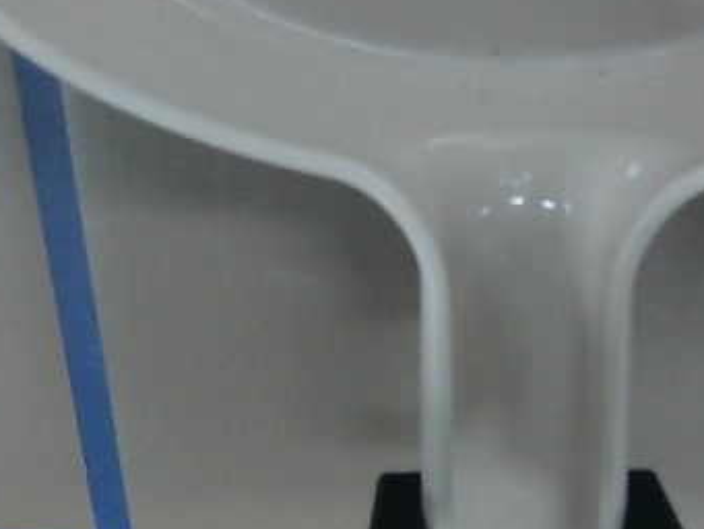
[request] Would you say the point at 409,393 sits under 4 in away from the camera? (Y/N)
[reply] N.
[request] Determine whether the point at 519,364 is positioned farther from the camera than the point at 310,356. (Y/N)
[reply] N.
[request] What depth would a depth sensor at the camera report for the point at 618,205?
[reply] ~6.0 in.
